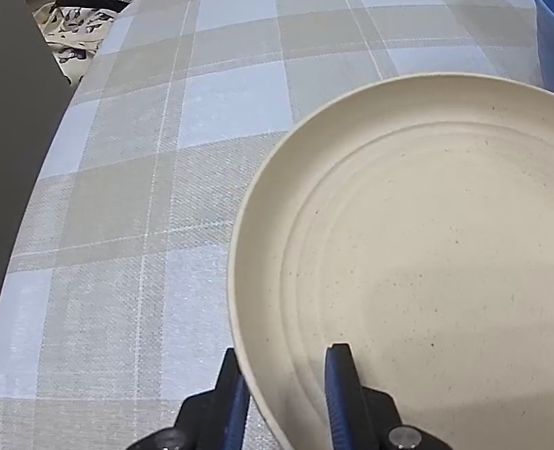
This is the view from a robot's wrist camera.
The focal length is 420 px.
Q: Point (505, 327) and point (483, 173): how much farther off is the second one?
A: 3.2 cm.
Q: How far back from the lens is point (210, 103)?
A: 27.3 cm.
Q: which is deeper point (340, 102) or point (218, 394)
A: Point (340, 102).
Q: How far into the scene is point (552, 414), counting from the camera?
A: 11.4 cm.
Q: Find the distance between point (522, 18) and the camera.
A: 30.2 cm.
